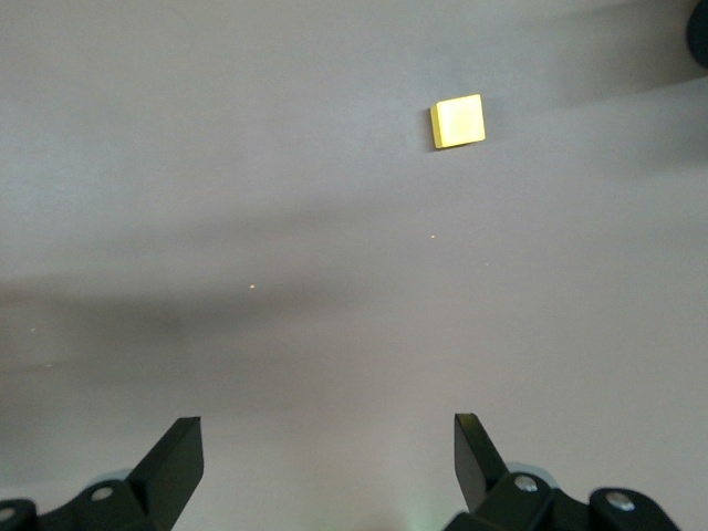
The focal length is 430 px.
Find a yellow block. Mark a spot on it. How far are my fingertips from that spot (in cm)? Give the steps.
Where the fingertips would meet: pixel (328, 423), depth: about 16.4 cm
Yellow block: pixel (458, 121), depth: about 47.7 cm
Ahead = object depth - fingertip depth = 47.7 - 16.4 = 31.3 cm
Right of the fingertips: about 12.4 cm
Down from the fingertips: about -22.3 cm
Straight-line distance = sqrt(ahead^2 + right^2 + down^2) = sqrt(31.3^2 + 12.4^2 + (-22.3)^2) = 40.4 cm
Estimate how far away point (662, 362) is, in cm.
60.3
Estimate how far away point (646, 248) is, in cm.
56.2
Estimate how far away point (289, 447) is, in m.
0.635
